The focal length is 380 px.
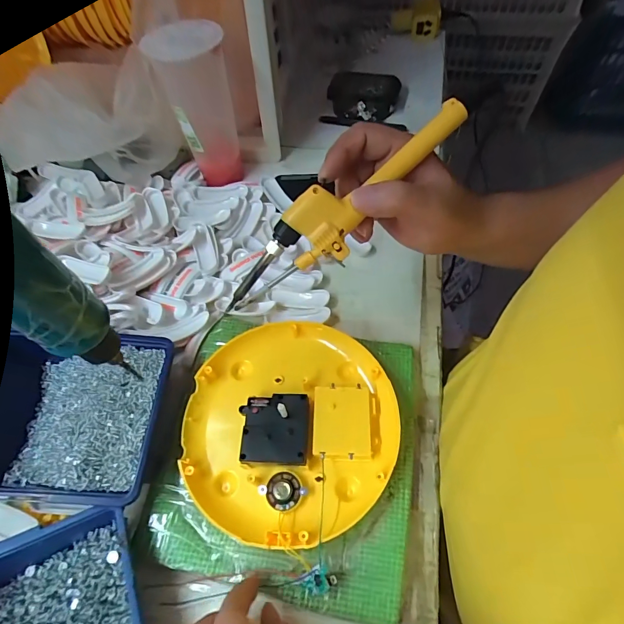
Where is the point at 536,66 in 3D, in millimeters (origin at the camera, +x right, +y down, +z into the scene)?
(799, -876, 1362)

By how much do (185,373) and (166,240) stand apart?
0.175 meters

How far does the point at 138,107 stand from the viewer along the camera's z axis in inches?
18.82

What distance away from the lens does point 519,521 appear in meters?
0.244

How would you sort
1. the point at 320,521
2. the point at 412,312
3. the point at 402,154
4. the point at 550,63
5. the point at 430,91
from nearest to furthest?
the point at 402,154, the point at 320,521, the point at 412,312, the point at 430,91, the point at 550,63

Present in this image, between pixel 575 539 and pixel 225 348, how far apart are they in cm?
29.0

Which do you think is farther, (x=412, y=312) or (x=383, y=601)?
(x=412, y=312)

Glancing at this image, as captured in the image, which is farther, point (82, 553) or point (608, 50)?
point (608, 50)

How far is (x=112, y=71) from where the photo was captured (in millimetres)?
519

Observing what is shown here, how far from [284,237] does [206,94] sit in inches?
12.37

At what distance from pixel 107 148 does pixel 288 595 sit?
0.528 m

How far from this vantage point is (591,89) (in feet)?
4.700

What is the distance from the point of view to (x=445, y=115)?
255mm

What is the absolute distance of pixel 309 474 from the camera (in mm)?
320

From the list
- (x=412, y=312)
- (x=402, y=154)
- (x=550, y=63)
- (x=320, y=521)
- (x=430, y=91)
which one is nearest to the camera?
(x=402, y=154)

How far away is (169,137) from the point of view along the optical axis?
526 mm

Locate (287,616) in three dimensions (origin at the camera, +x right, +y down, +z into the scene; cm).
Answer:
(-1.8, 22.5, 28.3)

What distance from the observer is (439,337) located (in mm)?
404

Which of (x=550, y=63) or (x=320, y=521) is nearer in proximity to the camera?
(x=320, y=521)

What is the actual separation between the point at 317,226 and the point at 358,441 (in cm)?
17.7

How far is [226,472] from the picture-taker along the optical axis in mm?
329

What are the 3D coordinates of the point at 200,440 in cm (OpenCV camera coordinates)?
(-9.9, 11.4, 34.0)

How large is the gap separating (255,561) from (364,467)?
0.112 metres
